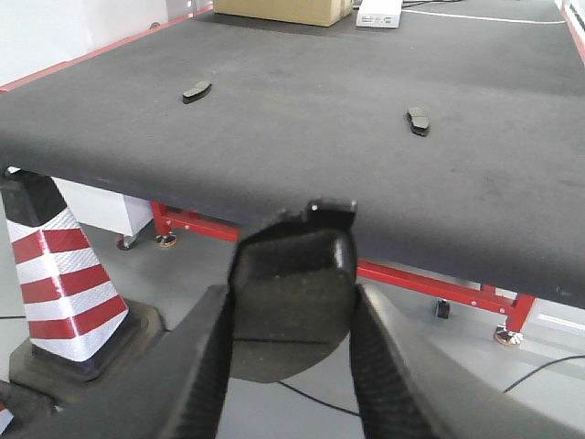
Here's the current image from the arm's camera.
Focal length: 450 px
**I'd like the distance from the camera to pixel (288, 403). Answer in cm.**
131.4 cm from the camera.

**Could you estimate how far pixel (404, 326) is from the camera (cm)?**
9.8 cm from the camera.

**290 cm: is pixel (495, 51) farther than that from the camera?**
no

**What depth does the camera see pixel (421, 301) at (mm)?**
About 1671 mm.

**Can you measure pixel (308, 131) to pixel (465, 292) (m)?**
0.936 m or so.

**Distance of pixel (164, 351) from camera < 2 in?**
no

